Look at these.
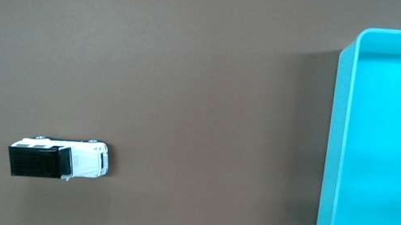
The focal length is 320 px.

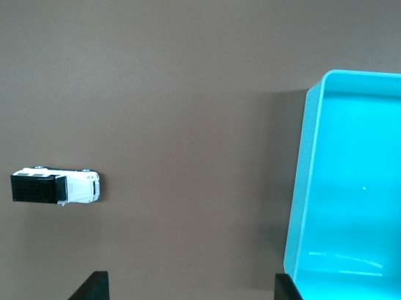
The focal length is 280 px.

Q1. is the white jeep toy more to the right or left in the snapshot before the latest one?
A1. left

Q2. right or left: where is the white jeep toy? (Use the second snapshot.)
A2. left

